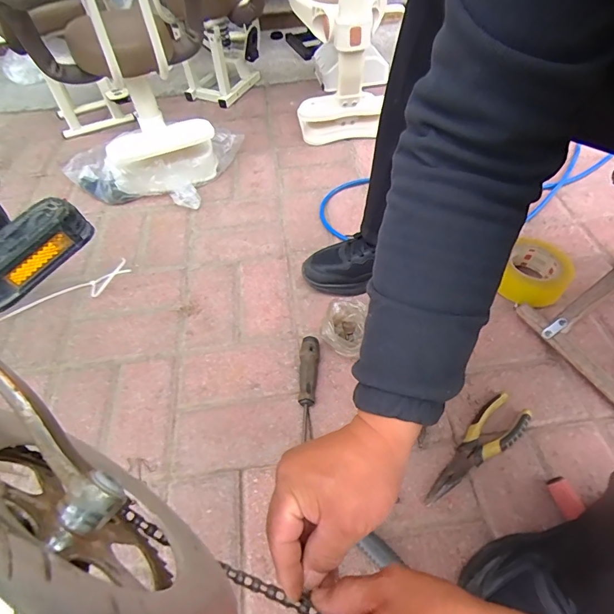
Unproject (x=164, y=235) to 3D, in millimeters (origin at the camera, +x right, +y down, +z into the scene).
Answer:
(-302, -151, 811)

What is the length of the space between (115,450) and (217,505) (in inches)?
6.88

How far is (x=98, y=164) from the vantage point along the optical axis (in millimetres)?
877

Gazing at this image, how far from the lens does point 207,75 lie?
3.808 feet

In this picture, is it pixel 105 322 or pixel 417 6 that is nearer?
pixel 417 6

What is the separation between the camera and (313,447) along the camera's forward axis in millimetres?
290

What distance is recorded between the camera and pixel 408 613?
21.7 cm

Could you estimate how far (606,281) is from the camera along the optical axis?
562 millimetres

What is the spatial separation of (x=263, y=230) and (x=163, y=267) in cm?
21.4

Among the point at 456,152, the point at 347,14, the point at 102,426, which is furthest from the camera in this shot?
the point at 347,14

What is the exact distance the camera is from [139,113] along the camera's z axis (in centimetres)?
97.1

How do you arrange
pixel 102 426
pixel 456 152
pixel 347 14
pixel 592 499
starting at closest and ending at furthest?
pixel 456 152, pixel 592 499, pixel 102 426, pixel 347 14

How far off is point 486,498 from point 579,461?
0.14m

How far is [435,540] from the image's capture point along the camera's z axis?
1.522ft

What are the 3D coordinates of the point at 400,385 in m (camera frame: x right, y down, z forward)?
(0.069, 0.057, 0.281)

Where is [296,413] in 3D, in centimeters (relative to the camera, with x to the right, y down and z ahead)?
(-1.6, 15.8, 56.6)

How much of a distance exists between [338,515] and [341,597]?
0.163 ft

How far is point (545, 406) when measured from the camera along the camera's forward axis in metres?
0.56

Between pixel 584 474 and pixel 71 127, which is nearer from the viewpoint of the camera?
pixel 584 474

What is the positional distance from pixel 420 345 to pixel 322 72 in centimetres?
106.2

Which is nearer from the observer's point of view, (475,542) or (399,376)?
(399,376)

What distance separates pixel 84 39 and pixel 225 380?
62.1 cm

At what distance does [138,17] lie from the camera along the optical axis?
2.914ft
